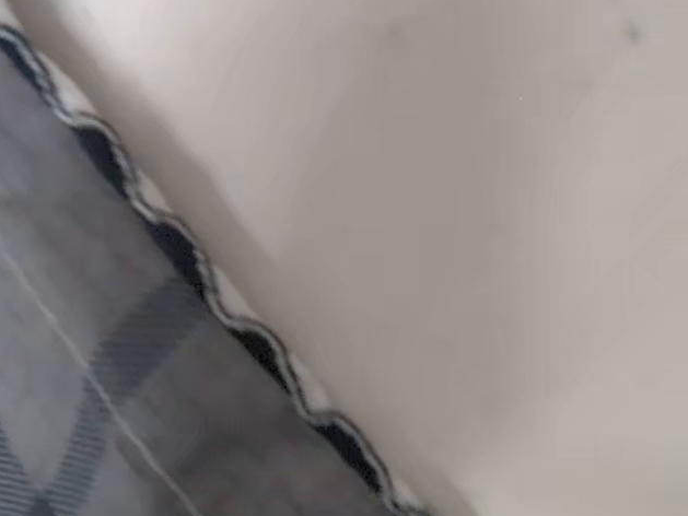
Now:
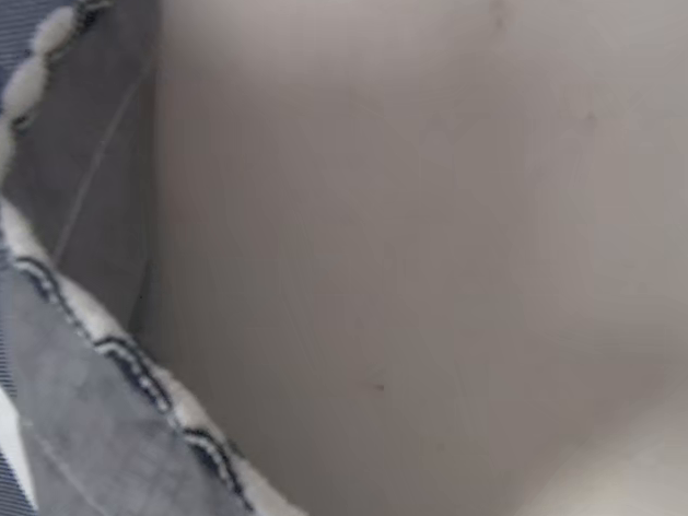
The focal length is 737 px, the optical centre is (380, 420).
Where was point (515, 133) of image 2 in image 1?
[282, 43]
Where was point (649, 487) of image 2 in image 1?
out of view
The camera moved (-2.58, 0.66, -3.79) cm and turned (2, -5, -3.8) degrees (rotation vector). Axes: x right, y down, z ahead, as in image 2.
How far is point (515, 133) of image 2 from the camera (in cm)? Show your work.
In image 1: (282, 43)
Lens distortion: small, but non-square pixels can throw off triangulation
Depth ≈ 13.4 cm
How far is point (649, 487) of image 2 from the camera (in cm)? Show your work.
In image 1: out of view, so can't triangulate
Depth ≈ 13.3 cm
